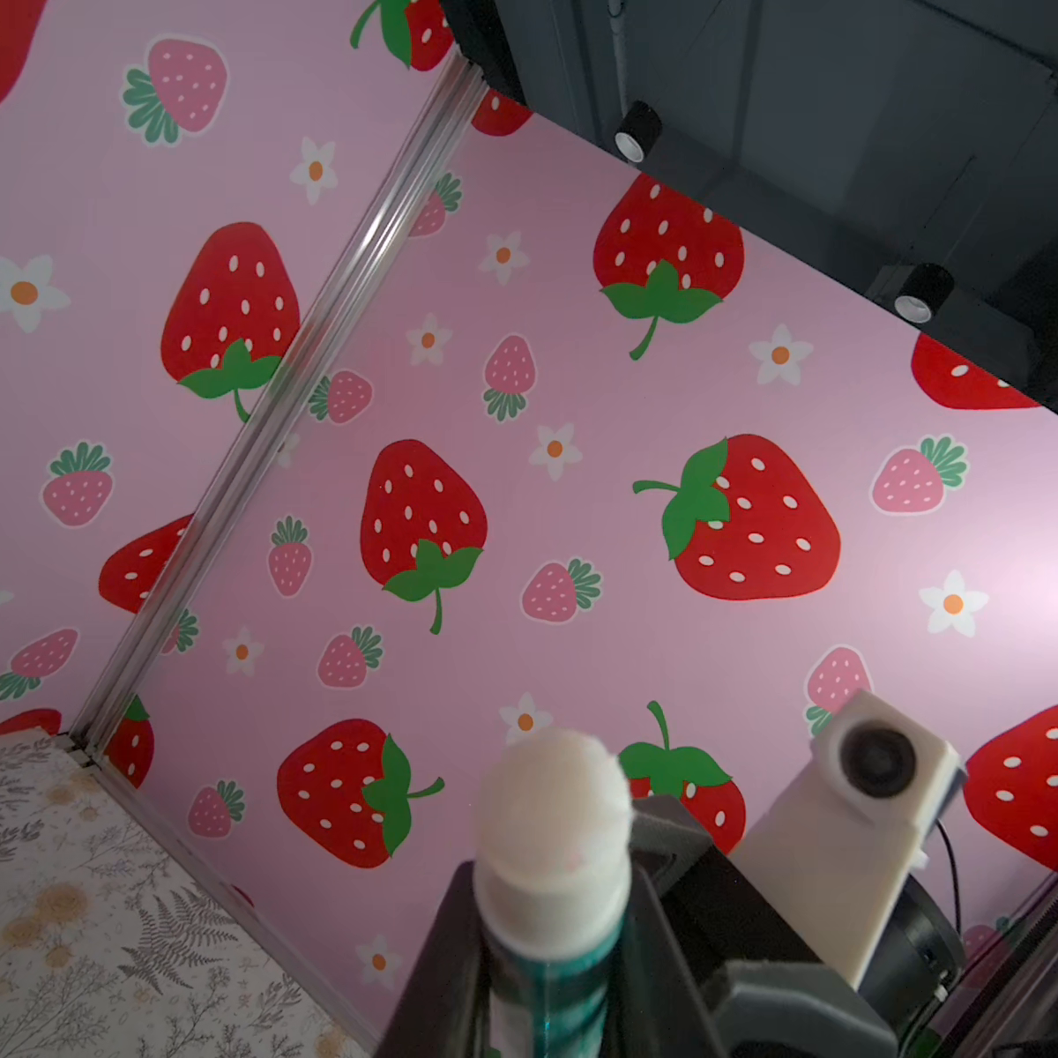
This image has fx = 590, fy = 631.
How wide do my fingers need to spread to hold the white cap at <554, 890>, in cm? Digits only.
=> 1.7
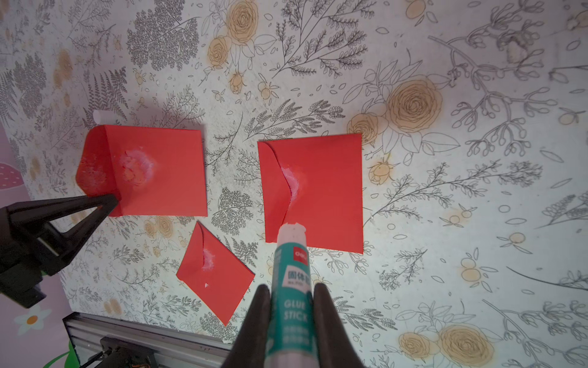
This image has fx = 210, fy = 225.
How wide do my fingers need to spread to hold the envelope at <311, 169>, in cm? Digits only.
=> 10.5
